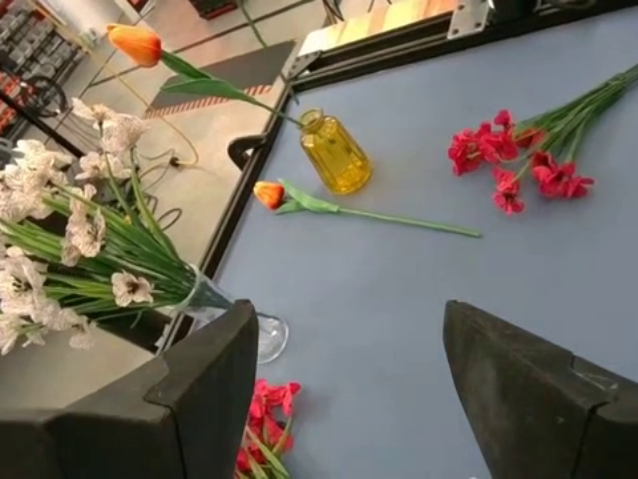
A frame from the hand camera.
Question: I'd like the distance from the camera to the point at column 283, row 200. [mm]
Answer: about 604 millimeters

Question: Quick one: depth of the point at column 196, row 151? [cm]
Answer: about 276.2 centimeters

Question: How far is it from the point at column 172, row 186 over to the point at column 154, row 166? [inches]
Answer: about 15.1 inches

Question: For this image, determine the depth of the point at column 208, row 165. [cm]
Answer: about 258.9 centimeters

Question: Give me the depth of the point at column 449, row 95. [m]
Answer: about 0.561 meters

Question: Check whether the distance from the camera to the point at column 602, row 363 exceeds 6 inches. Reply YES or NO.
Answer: YES

